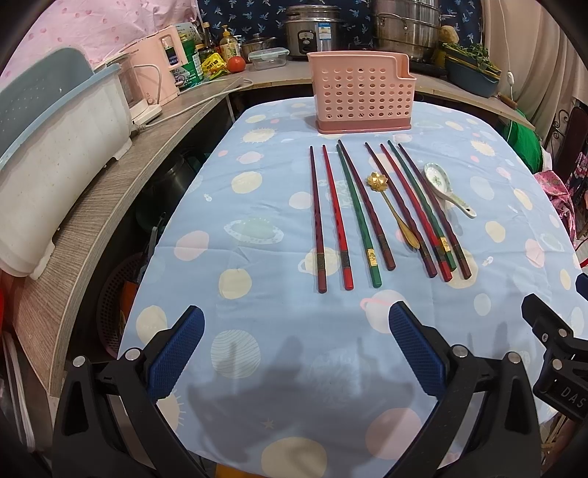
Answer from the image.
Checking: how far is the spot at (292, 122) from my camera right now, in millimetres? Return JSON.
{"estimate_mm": 417}

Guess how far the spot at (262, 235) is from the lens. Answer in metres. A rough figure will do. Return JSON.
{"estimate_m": 0.25}

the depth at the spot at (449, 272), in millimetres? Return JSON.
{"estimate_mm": 187}

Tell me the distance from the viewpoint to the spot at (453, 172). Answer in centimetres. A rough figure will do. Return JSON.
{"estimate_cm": 27}

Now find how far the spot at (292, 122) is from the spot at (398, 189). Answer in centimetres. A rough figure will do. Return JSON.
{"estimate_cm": 27}

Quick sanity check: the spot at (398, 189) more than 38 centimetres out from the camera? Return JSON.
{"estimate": false}

